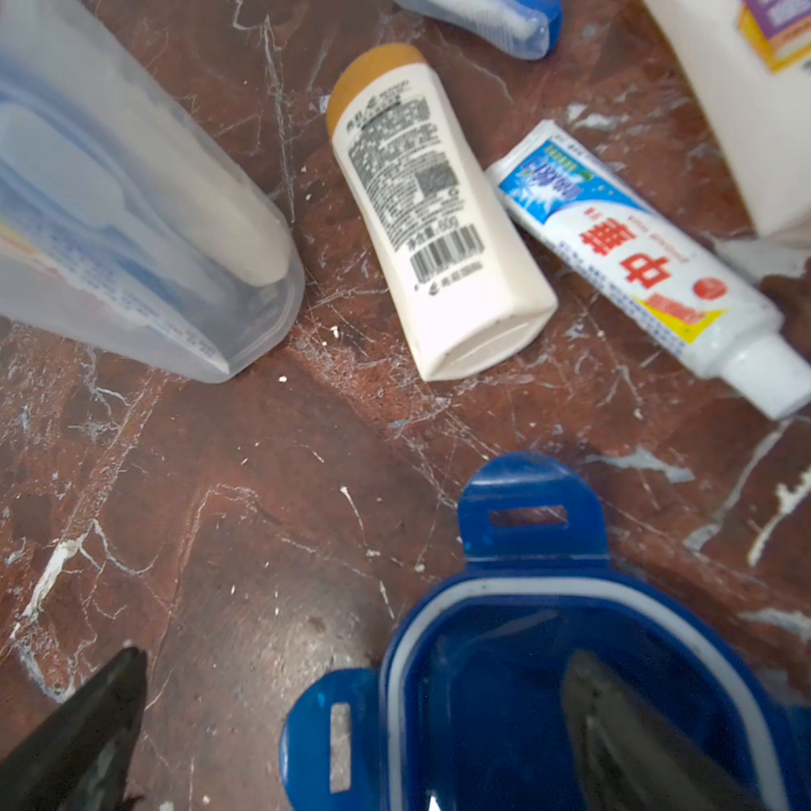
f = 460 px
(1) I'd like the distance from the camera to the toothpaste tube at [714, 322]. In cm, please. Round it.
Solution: 10
